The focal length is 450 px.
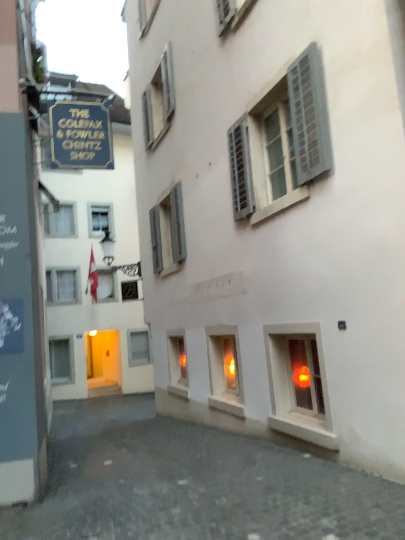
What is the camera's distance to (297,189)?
497 centimetres

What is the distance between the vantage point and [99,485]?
14.8ft

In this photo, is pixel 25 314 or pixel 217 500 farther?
pixel 25 314

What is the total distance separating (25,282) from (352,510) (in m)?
3.45

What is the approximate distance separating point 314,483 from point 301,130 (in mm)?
3521

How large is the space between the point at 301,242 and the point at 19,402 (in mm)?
3317

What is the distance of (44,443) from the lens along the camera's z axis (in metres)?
4.41

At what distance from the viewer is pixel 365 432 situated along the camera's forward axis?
4.18 metres

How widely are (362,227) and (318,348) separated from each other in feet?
4.90

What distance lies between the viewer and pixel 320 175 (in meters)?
4.63

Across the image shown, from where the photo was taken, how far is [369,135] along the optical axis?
4.03m

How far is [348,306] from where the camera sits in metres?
4.36

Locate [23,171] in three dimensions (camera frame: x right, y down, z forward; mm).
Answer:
(-1827, -955, 4566)

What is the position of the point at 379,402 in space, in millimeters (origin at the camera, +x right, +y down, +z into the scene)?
(1584, 1234, 3965)

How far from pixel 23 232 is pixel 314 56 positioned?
3.48 metres

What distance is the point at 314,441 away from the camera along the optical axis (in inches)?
193

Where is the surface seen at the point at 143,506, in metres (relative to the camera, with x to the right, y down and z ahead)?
(-0.51, 2.11, 3.88)

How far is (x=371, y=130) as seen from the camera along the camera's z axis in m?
4.00

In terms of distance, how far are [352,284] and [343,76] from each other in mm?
2016
